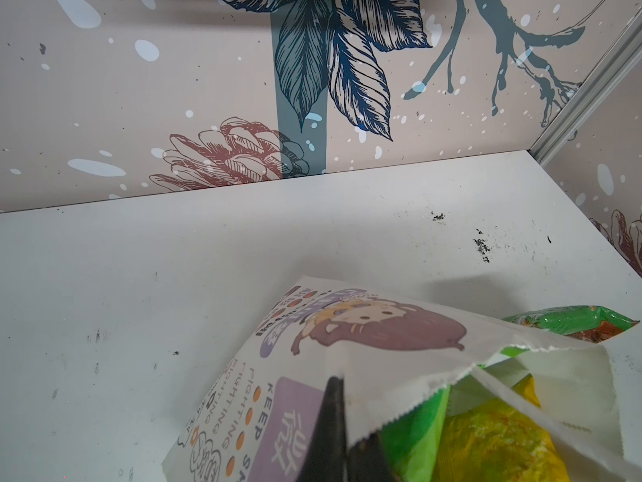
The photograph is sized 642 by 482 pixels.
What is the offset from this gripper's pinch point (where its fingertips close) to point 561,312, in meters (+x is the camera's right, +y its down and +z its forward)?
(0.262, 0.026, 0.187)

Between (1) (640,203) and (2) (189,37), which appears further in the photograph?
(1) (640,203)

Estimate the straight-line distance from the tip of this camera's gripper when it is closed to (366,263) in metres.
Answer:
0.351

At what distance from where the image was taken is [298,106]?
445mm

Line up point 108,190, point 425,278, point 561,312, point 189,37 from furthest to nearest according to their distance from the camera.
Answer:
point 108,190
point 425,278
point 189,37
point 561,312

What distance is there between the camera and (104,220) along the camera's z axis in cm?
45.1

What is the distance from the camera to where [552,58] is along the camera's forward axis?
47.2cm

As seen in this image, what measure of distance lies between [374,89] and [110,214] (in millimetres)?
471

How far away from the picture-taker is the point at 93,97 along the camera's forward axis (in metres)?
0.370

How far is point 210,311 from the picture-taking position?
38.6 centimetres

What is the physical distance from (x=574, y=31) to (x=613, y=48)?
118mm

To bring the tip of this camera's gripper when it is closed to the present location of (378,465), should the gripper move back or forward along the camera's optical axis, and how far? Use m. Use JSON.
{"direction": "back", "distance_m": 0.035}

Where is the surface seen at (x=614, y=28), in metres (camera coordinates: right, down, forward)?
(0.540, -0.365, 0.446)

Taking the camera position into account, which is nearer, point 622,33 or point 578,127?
point 622,33

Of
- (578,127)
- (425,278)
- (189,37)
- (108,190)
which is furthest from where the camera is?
(578,127)

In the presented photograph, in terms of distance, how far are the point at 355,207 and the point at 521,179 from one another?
40.4cm

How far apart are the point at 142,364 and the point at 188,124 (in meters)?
0.316

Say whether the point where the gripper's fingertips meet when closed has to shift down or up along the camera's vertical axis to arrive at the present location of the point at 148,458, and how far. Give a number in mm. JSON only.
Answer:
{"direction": "down", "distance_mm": 164}

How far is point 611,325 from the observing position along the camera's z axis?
0.280m

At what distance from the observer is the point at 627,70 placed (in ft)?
1.552

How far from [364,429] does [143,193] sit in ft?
1.786

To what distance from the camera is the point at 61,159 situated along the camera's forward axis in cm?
42.2

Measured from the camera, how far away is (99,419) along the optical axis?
317 millimetres

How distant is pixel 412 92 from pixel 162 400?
0.564 m

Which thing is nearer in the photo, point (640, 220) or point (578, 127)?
point (640, 220)

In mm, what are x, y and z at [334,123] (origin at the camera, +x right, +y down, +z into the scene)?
(26, -198, 484)

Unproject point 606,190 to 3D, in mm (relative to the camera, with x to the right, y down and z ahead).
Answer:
(624, -104, 539)
